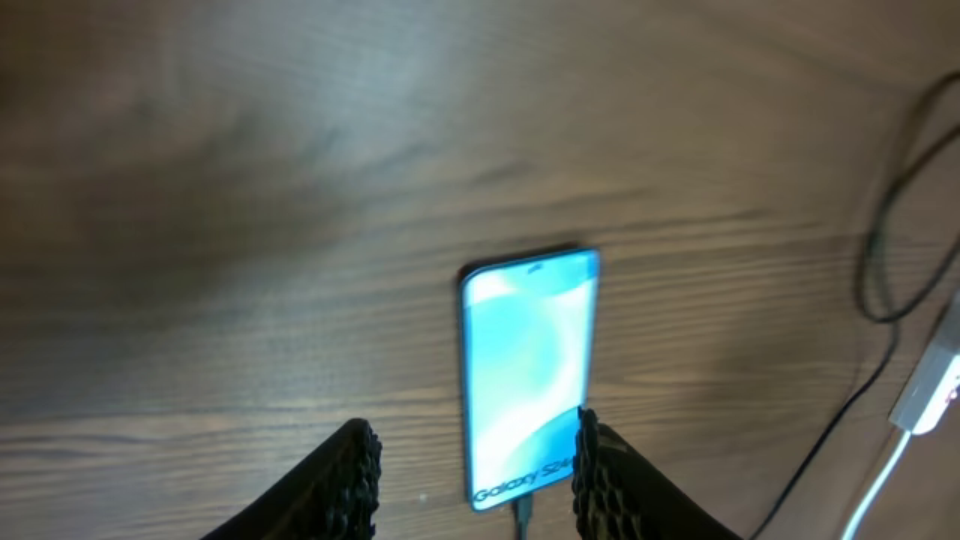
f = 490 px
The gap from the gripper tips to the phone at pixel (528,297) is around 0.149 m.
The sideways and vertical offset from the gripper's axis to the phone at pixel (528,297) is 0.024 m to the right and 0.046 m down.
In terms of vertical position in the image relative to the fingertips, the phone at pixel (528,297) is further up.
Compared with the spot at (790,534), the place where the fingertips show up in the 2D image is higher.
